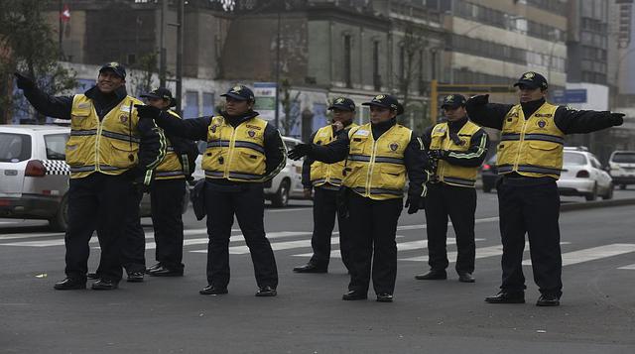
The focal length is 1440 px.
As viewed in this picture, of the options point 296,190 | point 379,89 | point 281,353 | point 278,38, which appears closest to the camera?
point 281,353

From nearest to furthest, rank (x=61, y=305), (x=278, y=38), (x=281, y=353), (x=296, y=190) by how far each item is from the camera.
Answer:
(x=281, y=353) < (x=61, y=305) < (x=296, y=190) < (x=278, y=38)

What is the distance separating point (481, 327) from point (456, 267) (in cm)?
406

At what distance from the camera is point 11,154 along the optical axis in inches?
792

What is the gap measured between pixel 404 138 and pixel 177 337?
3542 mm

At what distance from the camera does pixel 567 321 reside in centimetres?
1066

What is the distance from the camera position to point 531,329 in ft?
33.3

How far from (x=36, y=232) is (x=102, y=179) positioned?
8533mm

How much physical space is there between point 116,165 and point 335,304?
94.8 inches

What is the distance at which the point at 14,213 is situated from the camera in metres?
20.0

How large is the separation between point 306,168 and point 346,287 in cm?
227

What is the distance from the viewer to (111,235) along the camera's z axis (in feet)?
41.8

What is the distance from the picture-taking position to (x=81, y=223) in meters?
12.6

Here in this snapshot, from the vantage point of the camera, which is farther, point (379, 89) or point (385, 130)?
point (379, 89)

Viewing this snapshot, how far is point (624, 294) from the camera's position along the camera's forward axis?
1280cm

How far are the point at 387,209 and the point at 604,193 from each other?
27688mm

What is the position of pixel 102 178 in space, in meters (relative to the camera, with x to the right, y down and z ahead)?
(-1.88, 0.02, 12.61)

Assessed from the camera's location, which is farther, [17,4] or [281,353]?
[17,4]

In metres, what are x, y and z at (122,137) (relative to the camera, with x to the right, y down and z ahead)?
(-1.71, -0.35, 12.65)

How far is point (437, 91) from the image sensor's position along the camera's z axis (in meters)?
62.7

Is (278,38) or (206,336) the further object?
(278,38)

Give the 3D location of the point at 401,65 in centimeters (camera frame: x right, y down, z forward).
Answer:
(459, -608, 7875)

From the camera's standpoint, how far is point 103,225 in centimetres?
1272
